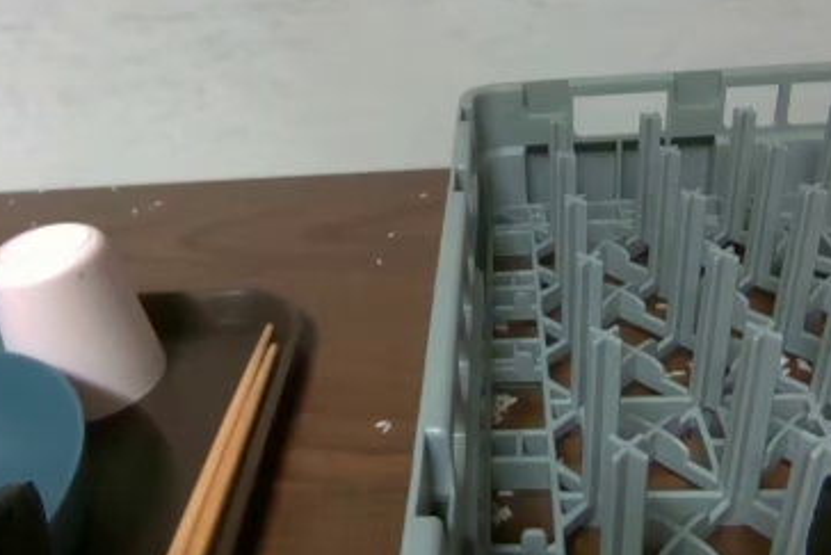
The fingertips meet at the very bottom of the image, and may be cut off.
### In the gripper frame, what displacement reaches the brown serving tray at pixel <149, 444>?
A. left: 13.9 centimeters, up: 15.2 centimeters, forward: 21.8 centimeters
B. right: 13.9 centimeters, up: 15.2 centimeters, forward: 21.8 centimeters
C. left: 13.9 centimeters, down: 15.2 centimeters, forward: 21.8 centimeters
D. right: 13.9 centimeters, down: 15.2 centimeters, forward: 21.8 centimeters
C

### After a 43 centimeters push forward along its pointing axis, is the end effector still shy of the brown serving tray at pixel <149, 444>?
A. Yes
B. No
B

